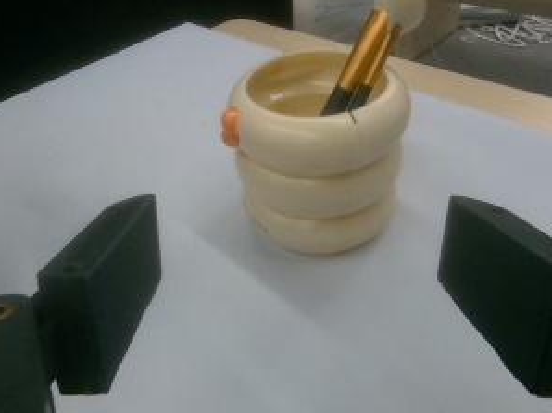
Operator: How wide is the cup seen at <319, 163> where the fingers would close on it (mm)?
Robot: Around 100 millimetres across.
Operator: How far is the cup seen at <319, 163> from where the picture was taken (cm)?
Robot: That's 20.3 centimetres.
